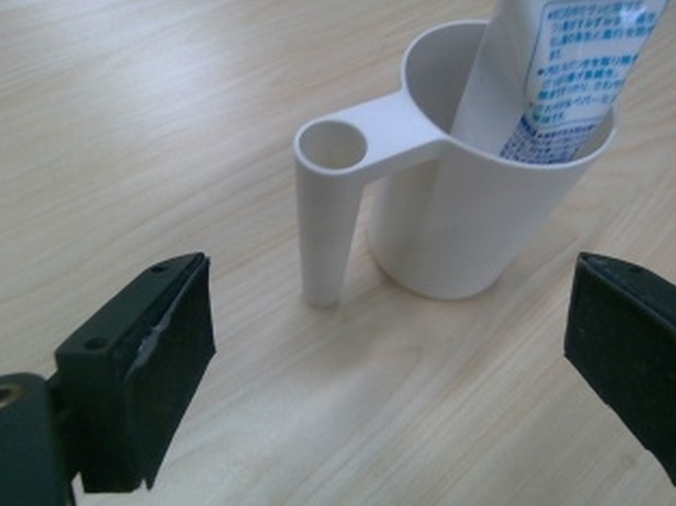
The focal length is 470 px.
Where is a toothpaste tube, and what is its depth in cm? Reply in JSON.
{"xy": [565, 35], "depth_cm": 11.9}
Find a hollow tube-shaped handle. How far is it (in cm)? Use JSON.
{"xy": [375, 138], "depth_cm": 13.5}
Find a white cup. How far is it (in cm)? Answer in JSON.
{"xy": [463, 201], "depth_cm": 15.6}
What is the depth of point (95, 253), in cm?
21.9
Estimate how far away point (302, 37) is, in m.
0.324
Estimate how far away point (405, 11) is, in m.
0.354
